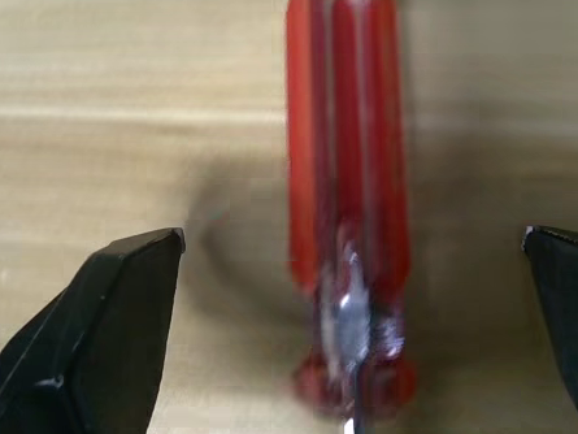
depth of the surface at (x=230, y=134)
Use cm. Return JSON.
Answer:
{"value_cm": 11.9}
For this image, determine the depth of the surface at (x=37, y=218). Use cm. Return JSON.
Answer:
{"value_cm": 12.4}
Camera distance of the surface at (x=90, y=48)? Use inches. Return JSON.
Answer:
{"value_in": 5.1}
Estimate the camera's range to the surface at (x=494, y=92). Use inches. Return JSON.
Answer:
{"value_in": 4.2}
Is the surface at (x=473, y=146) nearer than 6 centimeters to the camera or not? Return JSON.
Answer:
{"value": false}
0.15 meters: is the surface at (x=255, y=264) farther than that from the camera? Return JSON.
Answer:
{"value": false}
